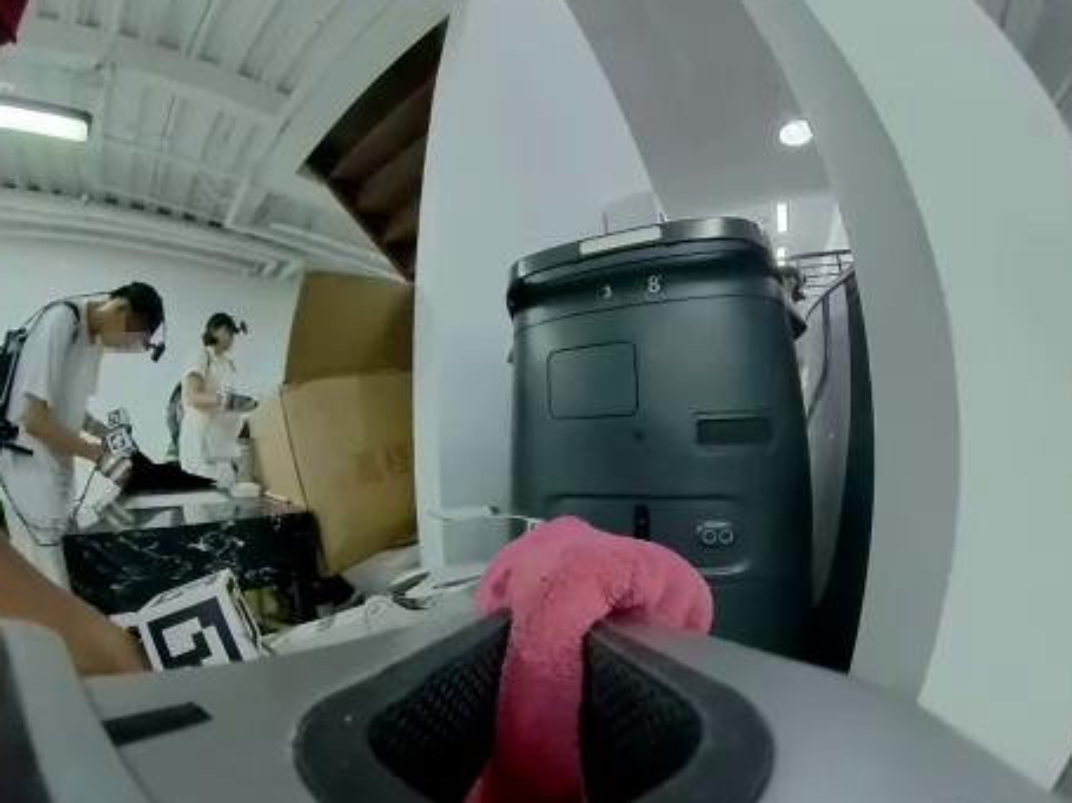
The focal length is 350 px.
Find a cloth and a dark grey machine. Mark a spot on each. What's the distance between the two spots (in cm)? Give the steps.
Cloth: pixel (552, 660), depth ≈ 9.5 cm
Dark grey machine: pixel (663, 425), depth ≈ 53.4 cm
Difference across the image ≈ 20.1 cm
Depth difference = 53.4 - 9.5 = 43.9 cm
Distance = √(difference across the image² + depth difference²) = √(20.1² + 43.9²) = 48.3 cm
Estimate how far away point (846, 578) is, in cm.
55.2
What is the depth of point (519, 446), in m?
0.666
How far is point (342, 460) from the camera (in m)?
0.796
